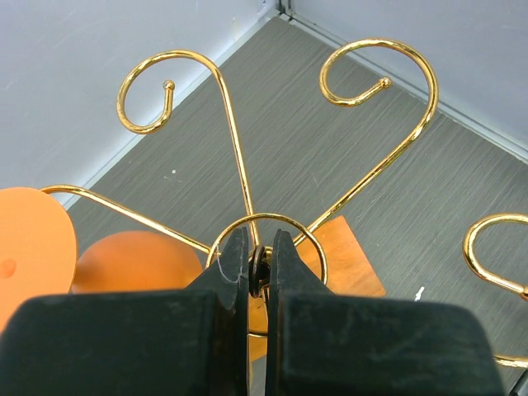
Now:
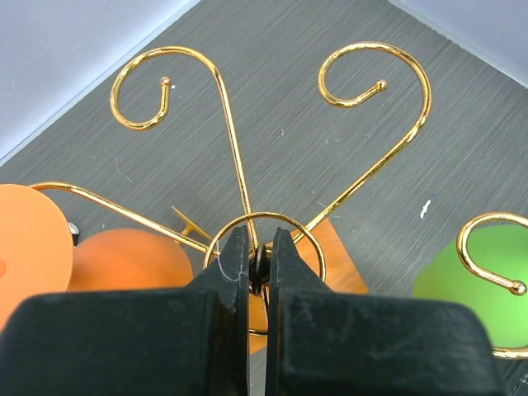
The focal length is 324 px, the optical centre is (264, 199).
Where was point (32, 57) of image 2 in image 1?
[48, 158]
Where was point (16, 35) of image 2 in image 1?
[33, 146]
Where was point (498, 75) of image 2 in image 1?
[494, 149]
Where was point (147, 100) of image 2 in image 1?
[150, 185]
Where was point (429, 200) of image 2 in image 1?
[422, 287]
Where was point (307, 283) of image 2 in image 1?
on the gripper
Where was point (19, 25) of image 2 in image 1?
[36, 138]
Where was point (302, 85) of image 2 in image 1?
[294, 167]
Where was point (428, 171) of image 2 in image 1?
[421, 255]
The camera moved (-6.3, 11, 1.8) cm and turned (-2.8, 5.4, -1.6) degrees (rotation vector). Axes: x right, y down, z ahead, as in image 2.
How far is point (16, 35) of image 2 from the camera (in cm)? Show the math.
Same point in image 1: (33, 146)
Lens distortion: small
Without the rotation = (33, 146) rotated by (2.8, -5.4, 1.6) degrees = (-17, 117)
Disparity in y = 117 - 35 = 82 px
Pixels from centre = 117 - 199 = -82 px
Depth = (focal length · move down - pixels from centre · move ahead) / disparity = (324 · 11 - (-82) · 1.8) / 82 = (3564 - (-147.6)) / 82 = 3711.6 / 82 = 45.3 cm
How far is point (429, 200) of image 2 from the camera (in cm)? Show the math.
Same point in image 1: (422, 287)
Lens distortion: small
Without the rotation = (422, 287) rotated by (2.8, -5.4, 1.6) degrees = (382, 271)
Disparity in y = 271 - 200 = 71 px
Pixels from centre = 271 - 199 = 72 px
Depth = (focal length · move down - pixels from centre · move ahead) / disparity = (324 · 11 - 72 · 1.8) / 71 = (3564 - 129.6) / 71 = 3434.4 / 71 = 48.4 cm
